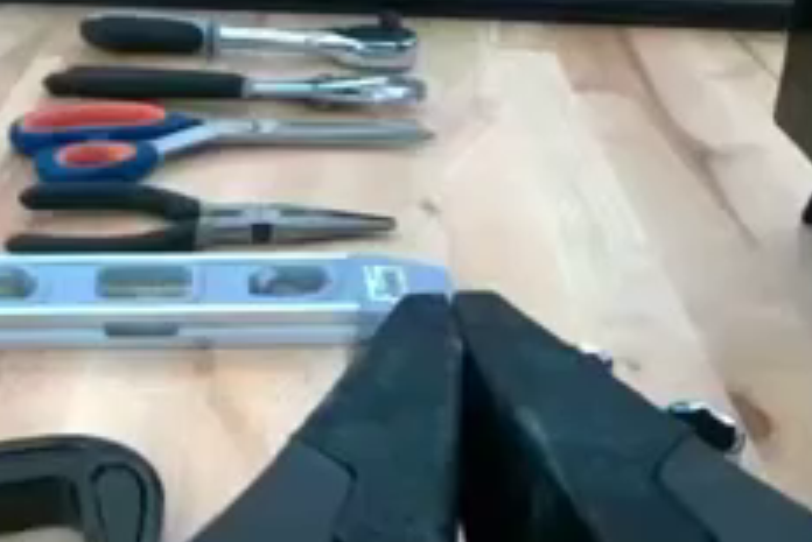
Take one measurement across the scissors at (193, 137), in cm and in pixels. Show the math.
True size ≈ 19.7 cm
Endpoints: (15, 145), (421, 128)
Apparent size = √((421 - 15)² + (145 - 128)²) = 406 px
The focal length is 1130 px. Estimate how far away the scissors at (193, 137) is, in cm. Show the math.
Depth = focal length × true size / apparent size = 1130 × 19.7 / 406 = 54.8 cm
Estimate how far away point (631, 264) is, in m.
0.468
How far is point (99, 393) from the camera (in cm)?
37.3
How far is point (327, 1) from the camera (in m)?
0.746
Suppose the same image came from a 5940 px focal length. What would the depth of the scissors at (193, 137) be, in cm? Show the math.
Depth = focal length × true size / apparent size = 5940 × 19.7 / 406 = 288.2 cm
